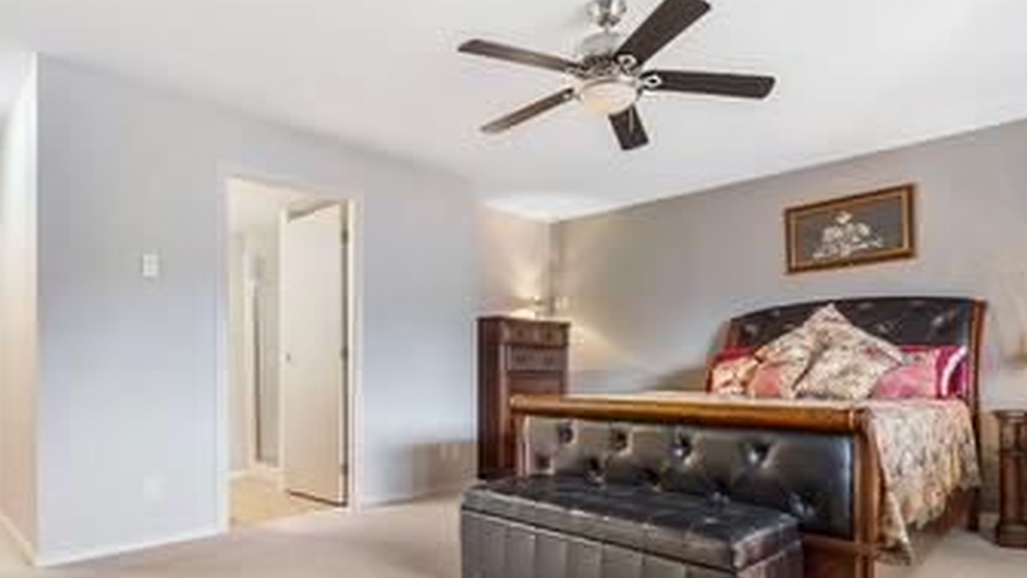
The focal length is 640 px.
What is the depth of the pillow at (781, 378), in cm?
409.4
